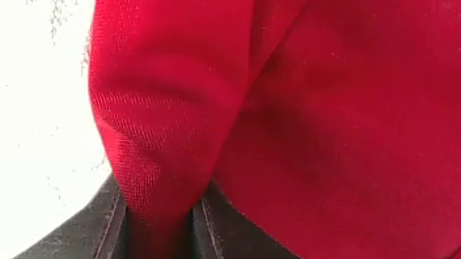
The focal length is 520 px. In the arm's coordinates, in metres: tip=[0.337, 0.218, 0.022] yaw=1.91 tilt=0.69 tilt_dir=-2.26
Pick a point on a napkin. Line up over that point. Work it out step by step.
Napkin: at (324, 26)
Going straight down, the gripper lands at: (162, 176)
Error right in the picture ≈ 0.042 m
Error up in the picture ≈ 0.046 m
Picture right, in the arm's axes = (cos(yaw), sin(yaw)) = (cos(1.91), sin(1.91)) = (-0.333, 0.943)
Picture up, in the arm's axes = (-sin(yaw), cos(yaw)) = (-0.943, -0.333)
Move = error right × picture right + error up × picture up = 0.042 × (-0.333, 0.943) + 0.046 × (-0.943, -0.333) = (-0.057, 0.024) m
New position = tip + move = (0.337, 0.218) + (-0.057, 0.024) = (0.280, 0.242) m
Length of the move = √((-0.057)² + 0.024²) = 0.062 m
Lined up before moving (within 0.02 m)? 0.062 ≥ 0.02, so no
